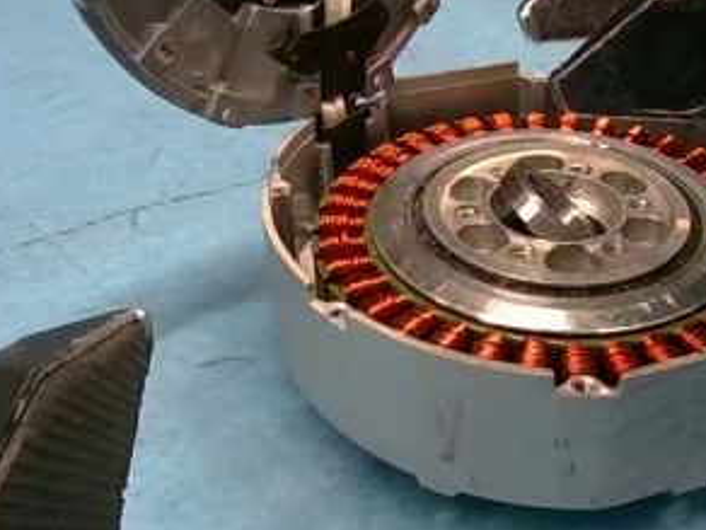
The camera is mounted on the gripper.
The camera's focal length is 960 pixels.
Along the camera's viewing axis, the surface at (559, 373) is one hundred twenty-five millimetres out.
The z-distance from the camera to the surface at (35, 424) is seventy-six millimetres.
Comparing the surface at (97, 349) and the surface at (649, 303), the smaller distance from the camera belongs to the surface at (97, 349).
